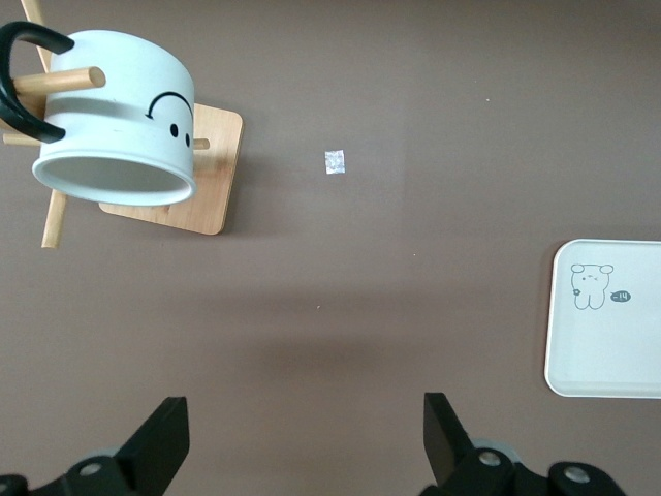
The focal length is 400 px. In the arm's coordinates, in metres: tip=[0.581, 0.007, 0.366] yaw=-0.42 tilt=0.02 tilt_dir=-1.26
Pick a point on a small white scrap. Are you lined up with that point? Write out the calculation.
Small white scrap: at (334, 157)
Spot straight below the gripper: (322, 271)
Offset right in the image ~ 0.018 m
Offset up in the image ~ 0.148 m
Image right, in the arm's axes = (cos(yaw), sin(yaw)) = (cos(-0.42), sin(-0.42)) = (0.913, -0.408)
Image up, in the arm's axes = (-sin(yaw), cos(yaw)) = (0.408, 0.913)
Move = offset right * image right + offset up * image up = 0.018 * (0.913, -0.408) + 0.148 * (0.408, 0.913) = (0.077, 0.128) m
Goal = tip + move = (0.581, 0.007) + (0.077, 0.128) = (0.658, 0.135) m
Distance to move = sqrt(0.077**2 + 0.128**2) = 0.149 m
Lined up (within 0.02 m)? 0.149 >= 0.02, so no
